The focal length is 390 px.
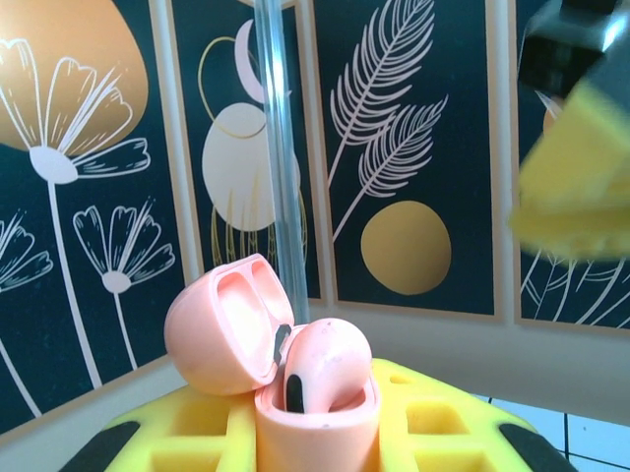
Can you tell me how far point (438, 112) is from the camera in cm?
66.4

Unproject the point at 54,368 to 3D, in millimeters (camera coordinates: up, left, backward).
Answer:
(-161, 320, -477)

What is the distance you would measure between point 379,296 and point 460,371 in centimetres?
20.0

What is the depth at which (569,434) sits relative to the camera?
1.697 feet

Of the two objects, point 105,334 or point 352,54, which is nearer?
point 105,334

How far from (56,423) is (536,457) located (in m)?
0.583

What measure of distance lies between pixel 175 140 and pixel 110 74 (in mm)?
129

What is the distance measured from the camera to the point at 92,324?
51.5 centimetres

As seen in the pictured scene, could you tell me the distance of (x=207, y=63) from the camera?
2.244 feet

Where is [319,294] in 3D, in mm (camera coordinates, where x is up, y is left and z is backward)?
(-124, -14, -859)

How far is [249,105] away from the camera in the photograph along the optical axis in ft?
2.553

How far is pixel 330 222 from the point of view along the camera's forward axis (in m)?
0.816

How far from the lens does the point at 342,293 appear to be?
82.7 centimetres

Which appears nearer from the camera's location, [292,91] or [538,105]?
[538,105]

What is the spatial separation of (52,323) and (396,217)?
1.850 feet

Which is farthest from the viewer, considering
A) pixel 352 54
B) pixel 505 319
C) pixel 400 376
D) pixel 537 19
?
pixel 352 54

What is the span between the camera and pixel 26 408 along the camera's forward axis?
45.1cm

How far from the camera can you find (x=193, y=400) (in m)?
0.067

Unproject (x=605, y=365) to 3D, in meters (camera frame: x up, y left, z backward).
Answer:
(-0.195, -0.448, -0.590)

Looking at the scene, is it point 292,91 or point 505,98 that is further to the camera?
point 292,91

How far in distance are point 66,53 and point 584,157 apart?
579mm

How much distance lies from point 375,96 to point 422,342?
473 mm

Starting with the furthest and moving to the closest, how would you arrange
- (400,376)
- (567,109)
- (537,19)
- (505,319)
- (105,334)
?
(505,319)
(105,334)
(537,19)
(567,109)
(400,376)
